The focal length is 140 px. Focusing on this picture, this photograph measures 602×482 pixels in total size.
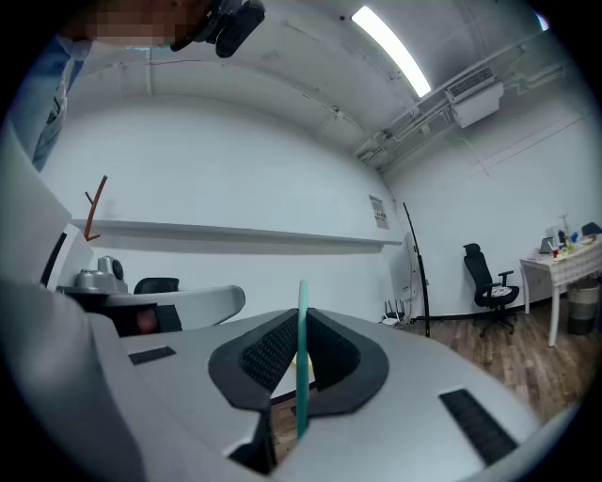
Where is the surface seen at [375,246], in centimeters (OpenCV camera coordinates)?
(119.9, 11.9, 214.7)

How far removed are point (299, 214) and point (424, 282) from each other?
4.567ft

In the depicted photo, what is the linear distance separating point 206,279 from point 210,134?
1.29m

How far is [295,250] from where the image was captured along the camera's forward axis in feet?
4.40

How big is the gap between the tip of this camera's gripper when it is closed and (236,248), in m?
1.08

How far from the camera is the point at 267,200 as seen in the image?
3.767 feet

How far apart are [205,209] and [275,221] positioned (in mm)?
525

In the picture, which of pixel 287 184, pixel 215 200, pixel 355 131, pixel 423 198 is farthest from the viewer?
pixel 423 198

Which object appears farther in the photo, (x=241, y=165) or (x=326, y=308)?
(x=326, y=308)

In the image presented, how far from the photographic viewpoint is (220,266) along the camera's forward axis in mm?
960

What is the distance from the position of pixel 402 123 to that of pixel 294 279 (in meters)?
3.07

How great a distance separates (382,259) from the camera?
2149 mm

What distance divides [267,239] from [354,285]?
3.841 ft

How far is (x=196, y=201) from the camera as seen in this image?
843mm

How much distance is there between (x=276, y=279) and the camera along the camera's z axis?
116.0 centimetres

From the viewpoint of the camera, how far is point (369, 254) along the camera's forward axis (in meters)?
1.98

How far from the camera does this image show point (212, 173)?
954 mm

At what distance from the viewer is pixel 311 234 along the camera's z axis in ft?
4.27

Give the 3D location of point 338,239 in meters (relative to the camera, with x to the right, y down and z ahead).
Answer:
(0.419, 0.008, 1.605)

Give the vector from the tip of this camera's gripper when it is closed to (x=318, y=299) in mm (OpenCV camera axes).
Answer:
(169, 540, 1206)

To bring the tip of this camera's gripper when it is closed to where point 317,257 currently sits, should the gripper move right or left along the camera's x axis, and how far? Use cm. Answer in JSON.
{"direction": "right", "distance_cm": 17.0}

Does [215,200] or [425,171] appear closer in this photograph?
[215,200]

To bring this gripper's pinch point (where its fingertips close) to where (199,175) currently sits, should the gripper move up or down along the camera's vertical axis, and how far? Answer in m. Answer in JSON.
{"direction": "up", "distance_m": 0.537}

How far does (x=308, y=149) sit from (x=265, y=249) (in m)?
1.42

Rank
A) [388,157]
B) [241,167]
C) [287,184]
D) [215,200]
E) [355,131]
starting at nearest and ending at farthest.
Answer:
[215,200] → [241,167] → [287,184] → [355,131] → [388,157]

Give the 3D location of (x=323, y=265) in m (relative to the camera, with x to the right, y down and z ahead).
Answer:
(0.223, 0.284, 1.460)

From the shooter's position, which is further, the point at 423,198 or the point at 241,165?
the point at 423,198
